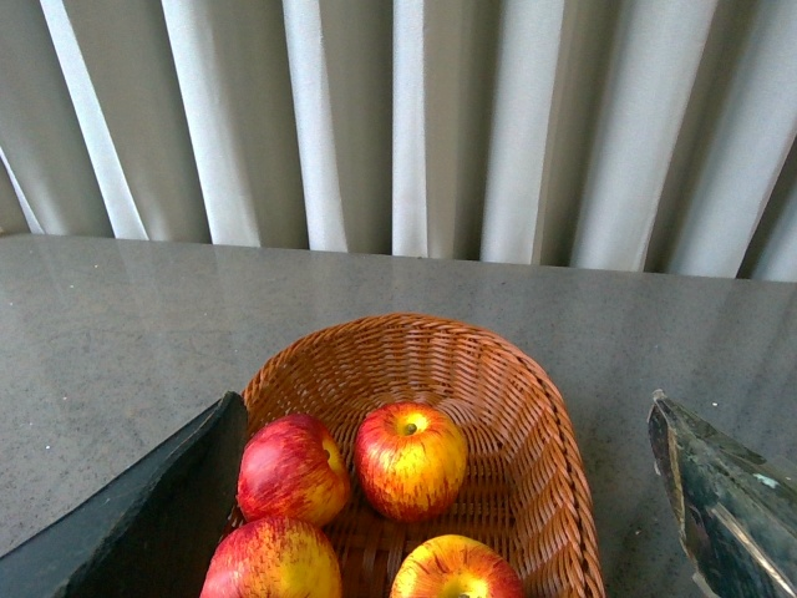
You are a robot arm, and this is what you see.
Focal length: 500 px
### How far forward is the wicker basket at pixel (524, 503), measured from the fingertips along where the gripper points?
approx. 13.7 cm

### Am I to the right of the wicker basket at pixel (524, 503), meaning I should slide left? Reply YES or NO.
NO

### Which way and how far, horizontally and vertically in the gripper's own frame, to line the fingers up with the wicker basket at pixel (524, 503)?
7.4 cm right, 20.2 cm down

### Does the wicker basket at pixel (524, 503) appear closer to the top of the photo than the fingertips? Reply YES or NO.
NO

